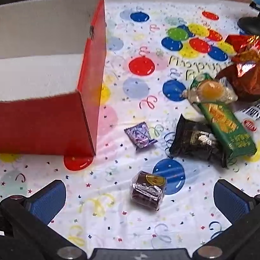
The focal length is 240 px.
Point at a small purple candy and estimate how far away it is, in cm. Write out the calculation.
Location: (141, 134)
Edge pixels: (131, 141), (149, 130)
Apparent size = √((149 − 131)² + (141 − 130)²) = 21 px
Physical size ≈ 2.7 cm
Depth = focal length × physical size / apparent size = 240 × 2.7 / 21 = 30.9 cm
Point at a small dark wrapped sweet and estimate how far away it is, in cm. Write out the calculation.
Location: (148, 190)
Edge pixels: (131, 183), (163, 195)
Apparent size = √((163 − 131)² + (195 − 183)²) = 34 px
Physical size ≈ 3.4 cm
Depth = focal length × physical size / apparent size = 240 × 3.4 / 34 = 24.0 cm
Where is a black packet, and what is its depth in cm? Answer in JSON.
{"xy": [193, 139], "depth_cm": 27.3}
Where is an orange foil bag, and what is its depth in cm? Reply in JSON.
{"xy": [254, 78], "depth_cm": 29.9}
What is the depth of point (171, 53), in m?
0.41
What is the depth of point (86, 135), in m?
0.24
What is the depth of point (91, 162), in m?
0.27
